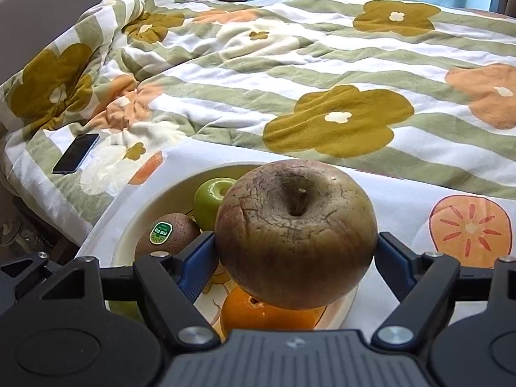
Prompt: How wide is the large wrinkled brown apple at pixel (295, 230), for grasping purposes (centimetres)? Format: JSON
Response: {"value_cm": 6.0}

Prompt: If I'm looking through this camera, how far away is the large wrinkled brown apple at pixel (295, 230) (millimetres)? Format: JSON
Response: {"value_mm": 113}

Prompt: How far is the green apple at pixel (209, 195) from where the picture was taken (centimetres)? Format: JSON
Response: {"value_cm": 26.5}

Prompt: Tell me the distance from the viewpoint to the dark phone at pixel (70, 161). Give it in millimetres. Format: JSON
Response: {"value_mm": 697}

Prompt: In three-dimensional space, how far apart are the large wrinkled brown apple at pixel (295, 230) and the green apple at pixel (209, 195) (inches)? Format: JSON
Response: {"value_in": 6.5}

